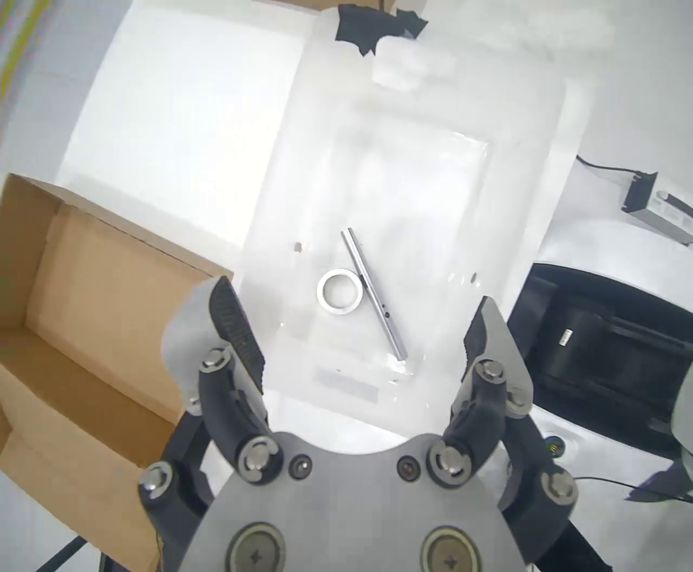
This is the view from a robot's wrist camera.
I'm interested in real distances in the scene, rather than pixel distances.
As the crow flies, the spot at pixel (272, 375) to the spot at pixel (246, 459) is 25.4cm.
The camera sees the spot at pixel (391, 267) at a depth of 28.9cm.
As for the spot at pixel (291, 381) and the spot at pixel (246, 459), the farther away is the spot at pixel (291, 381).
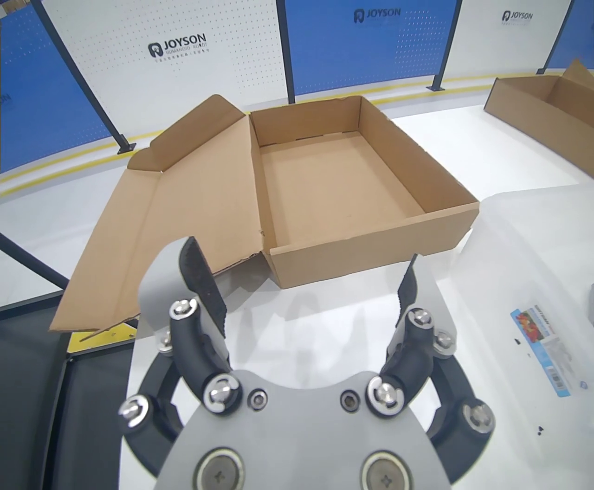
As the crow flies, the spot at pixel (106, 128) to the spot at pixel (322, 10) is 175.1cm.
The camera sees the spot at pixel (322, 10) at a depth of 142.4cm.
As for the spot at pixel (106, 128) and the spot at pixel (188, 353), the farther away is the spot at pixel (106, 128).
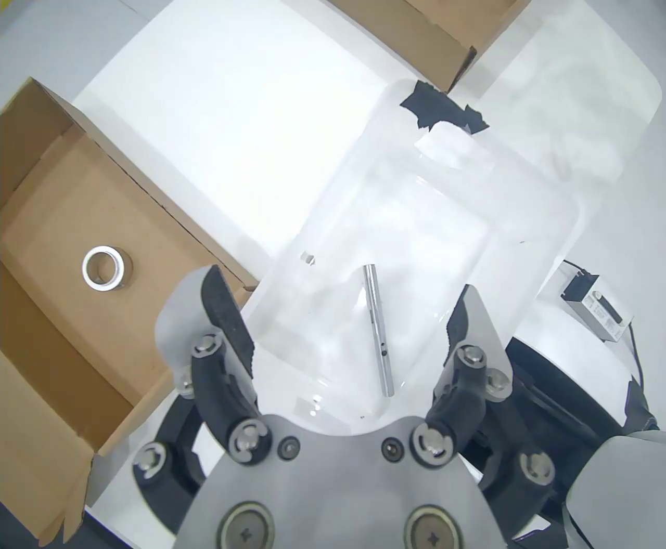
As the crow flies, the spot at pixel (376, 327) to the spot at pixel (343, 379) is 7.4cm.
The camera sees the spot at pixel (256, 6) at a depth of 29.5cm.
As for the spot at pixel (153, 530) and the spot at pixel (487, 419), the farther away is the spot at pixel (153, 530).
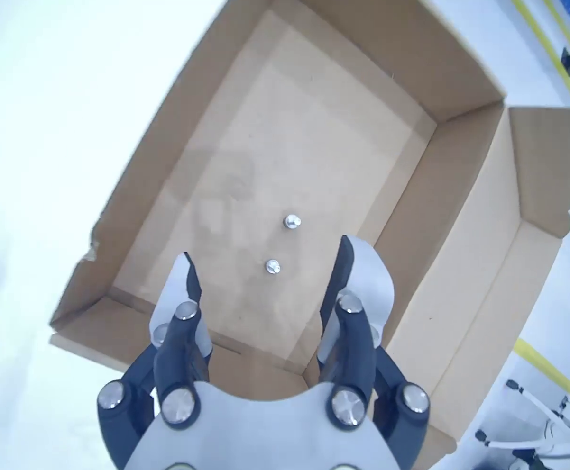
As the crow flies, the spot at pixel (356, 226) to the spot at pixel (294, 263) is 7.7cm.
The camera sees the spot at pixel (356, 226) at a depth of 24.3cm.
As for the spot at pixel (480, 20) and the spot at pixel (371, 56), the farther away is the spot at pixel (480, 20).
